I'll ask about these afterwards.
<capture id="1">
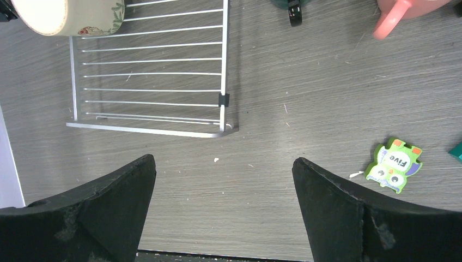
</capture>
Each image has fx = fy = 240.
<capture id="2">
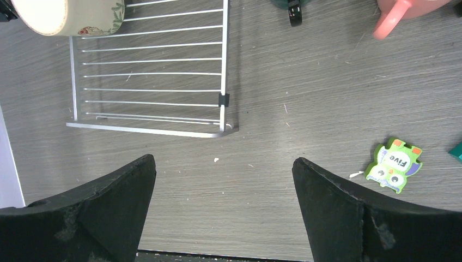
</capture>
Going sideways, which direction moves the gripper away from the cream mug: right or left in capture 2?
Right

